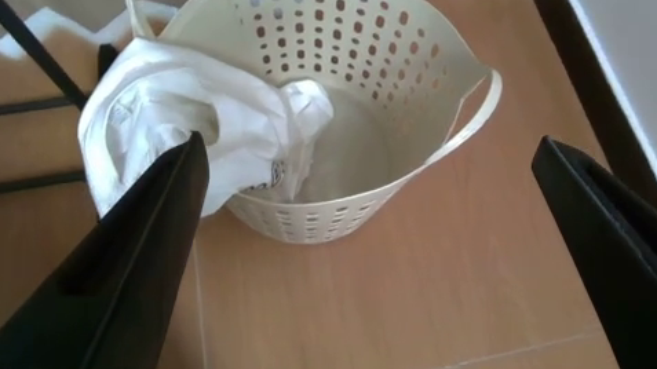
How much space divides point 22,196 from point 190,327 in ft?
1.31

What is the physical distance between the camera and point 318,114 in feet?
2.80

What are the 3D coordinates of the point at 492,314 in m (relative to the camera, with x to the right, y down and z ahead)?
(0.287, 0.229, 0.785)

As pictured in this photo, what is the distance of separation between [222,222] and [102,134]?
13.21 inches

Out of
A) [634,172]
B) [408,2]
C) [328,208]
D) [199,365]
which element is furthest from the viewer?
[634,172]

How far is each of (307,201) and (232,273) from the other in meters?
0.18

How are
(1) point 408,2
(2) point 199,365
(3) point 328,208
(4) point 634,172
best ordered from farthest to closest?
1. (4) point 634,172
2. (2) point 199,365
3. (1) point 408,2
4. (3) point 328,208

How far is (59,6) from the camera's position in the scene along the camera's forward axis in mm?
908

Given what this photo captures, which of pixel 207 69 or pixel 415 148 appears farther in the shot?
pixel 415 148

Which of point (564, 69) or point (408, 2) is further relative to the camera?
point (564, 69)

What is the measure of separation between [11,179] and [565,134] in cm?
109.2

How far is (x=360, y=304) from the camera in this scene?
77.8 cm

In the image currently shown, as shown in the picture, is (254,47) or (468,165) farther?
(468,165)

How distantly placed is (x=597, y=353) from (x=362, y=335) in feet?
1.34

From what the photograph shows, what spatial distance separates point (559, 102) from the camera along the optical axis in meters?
0.97

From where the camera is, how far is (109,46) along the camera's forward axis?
36.46 inches

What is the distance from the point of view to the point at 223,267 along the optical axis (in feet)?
2.59

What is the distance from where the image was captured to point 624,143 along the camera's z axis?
89.4 centimetres

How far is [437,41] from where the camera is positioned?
2.075 feet

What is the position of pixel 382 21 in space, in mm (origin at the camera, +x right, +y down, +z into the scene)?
(84, -256, 697)

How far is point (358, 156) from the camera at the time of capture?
2.802 feet

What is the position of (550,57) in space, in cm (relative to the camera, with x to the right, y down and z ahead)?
(51.0, -29.3, 101.2)

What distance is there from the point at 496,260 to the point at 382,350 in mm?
268
